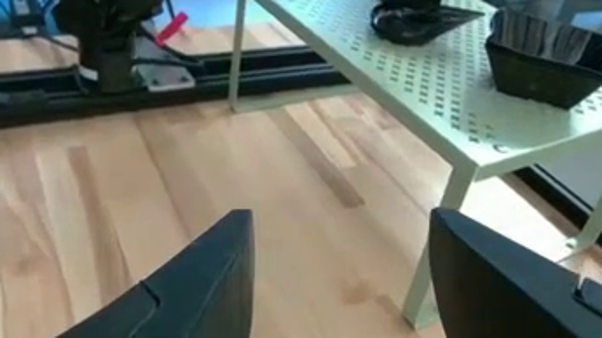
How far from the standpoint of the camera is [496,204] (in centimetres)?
55.5

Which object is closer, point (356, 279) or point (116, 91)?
point (356, 279)

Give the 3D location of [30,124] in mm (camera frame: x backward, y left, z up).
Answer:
(-541, 260, 43)

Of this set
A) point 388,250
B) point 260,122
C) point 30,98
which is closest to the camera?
point 388,250

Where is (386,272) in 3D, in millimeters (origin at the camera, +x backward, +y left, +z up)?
(-460, -69, -83)

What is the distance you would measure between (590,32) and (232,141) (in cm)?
33.3

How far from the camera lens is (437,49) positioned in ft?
1.503

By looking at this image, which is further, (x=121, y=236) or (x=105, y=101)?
(x=105, y=101)

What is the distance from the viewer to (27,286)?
39.6 centimetres

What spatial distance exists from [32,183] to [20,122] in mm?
90

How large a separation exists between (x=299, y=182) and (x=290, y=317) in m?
0.156

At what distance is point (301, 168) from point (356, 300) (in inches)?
6.41

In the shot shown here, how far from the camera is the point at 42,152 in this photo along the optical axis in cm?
51.3

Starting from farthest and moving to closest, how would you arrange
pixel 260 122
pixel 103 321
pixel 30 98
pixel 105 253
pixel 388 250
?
pixel 260 122 > pixel 30 98 > pixel 388 250 > pixel 105 253 > pixel 103 321

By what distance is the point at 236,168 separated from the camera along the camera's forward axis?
1.764 feet

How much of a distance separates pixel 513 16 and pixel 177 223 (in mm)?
317

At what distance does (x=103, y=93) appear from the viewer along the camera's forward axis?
1.869ft

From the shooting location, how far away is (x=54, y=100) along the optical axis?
0.549 meters

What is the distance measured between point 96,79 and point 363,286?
1.101 ft

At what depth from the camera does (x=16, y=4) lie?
2.338 meters

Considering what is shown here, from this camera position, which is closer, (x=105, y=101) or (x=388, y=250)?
(x=388, y=250)

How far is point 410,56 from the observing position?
436 mm

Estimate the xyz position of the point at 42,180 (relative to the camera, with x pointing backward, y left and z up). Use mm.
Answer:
(-484, 221, -9)
